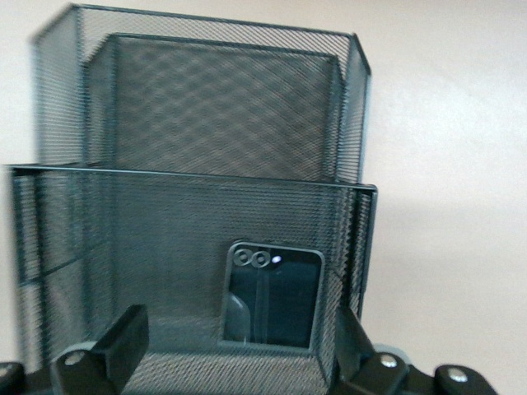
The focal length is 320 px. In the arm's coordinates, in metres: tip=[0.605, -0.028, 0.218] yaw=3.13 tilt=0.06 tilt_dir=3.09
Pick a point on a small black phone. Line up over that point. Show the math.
Small black phone: pixel (271, 298)
Going straight down, the gripper lands at: (243, 268)
Gap right in the image ≈ 0.020 m
Gap up in the image ≈ -0.024 m
Image right, in the arm's axes = (cos(yaw), sin(yaw)) = (cos(3.13), sin(3.13)) = (-1.000, 0.012)
Image up, in the arm's axes = (-sin(yaw), cos(yaw)) = (-0.012, -1.000)
Move = gap right × image right + gap up × image up = 0.020 × (-1.000, 0.012) + (-0.024) × (-0.012, -1.000) = (-0.020, 0.024) m
New position = tip + move = (0.605, -0.028) + (-0.020, 0.024) = (0.585, -0.004) m
Length of the move = √((-0.020)² + 0.024²) = 0.031 m
Lined up already (within 0.02 m)? 0.031 ≥ 0.02, so no
